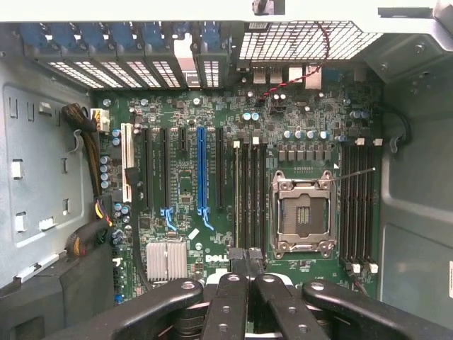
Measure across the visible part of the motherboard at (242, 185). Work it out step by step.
Real size ≈ 32.2 cm
Opposite edges: (103, 189), (379, 182)
Size in pixels = √((379 − 103)² + (189 − 182)²) = 276 px
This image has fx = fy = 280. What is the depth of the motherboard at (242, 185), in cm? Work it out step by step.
Distance = focal length × real size / size in pixels = 280 × 32.2 / 276 = 32.7 cm
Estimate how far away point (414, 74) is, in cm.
23.7
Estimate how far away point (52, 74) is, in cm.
23.9
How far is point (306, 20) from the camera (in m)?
0.167
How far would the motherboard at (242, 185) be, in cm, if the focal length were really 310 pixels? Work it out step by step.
Distance = focal length × real size / size in pixels = 310 × 32.2 / 276 = 36.2 cm
